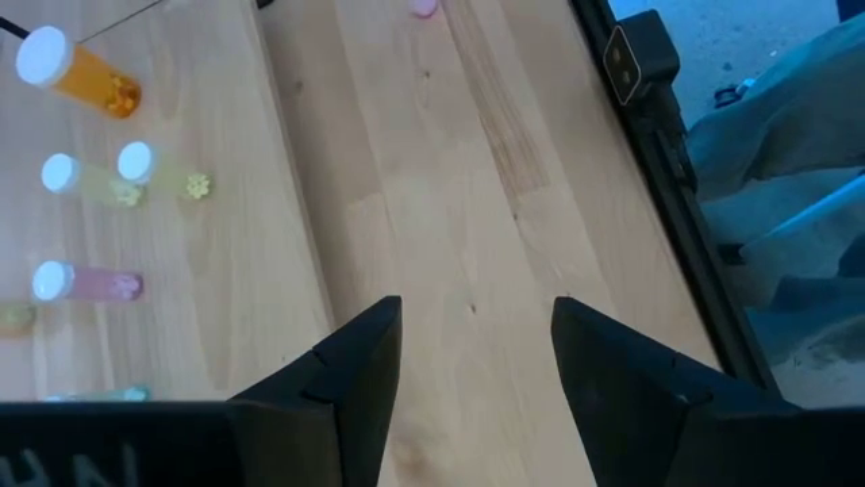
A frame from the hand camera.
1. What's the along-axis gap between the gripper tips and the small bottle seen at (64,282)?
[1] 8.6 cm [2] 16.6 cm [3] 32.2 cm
2
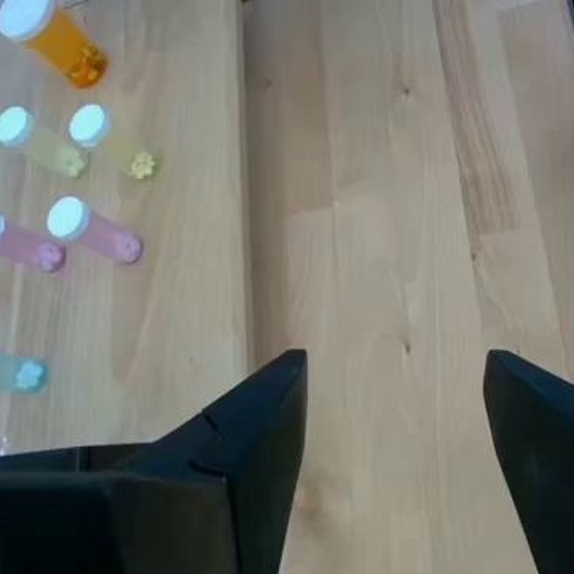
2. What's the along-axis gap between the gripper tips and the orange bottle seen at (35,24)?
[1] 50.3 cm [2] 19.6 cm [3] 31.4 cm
3
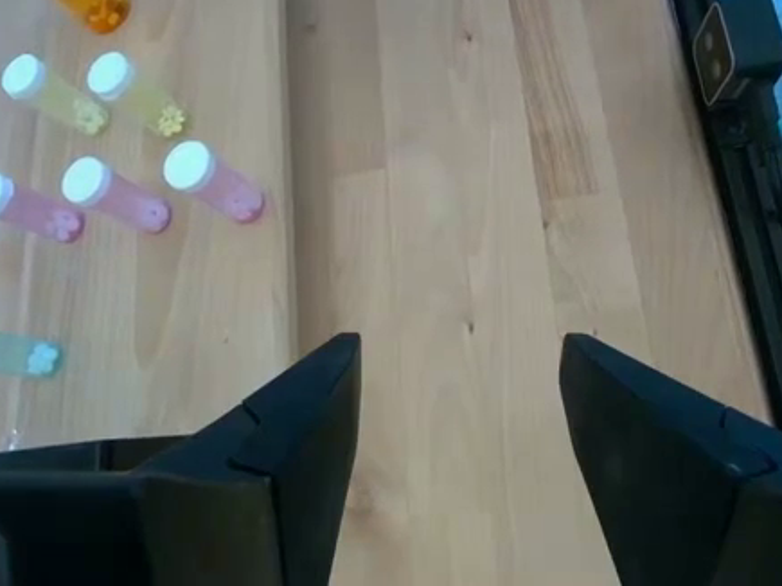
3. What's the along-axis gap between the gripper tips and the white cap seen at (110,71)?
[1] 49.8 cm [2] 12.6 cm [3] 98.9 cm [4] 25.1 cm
4
